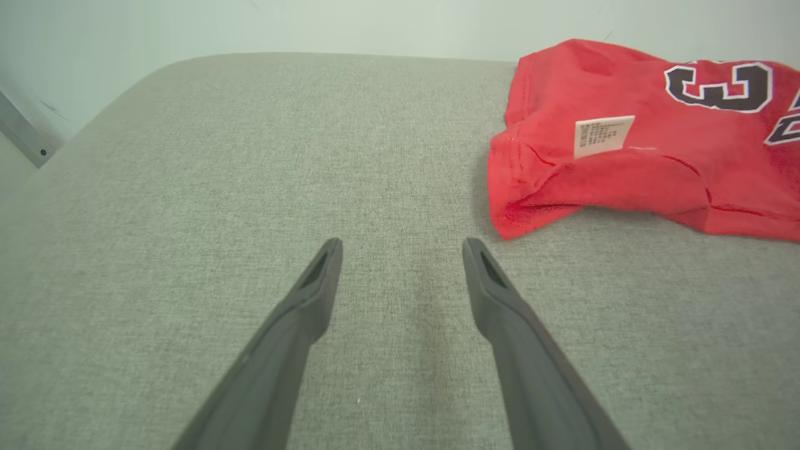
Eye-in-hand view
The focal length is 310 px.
How wide should I open the fingers to get around the white care label (centimetres)? -> 2.7
depth of the fabric seen at column 259, row 154
Use centimetres. -> 20.0
So how far away from us is the white care label in this picture (centimetres)? -> 15.2
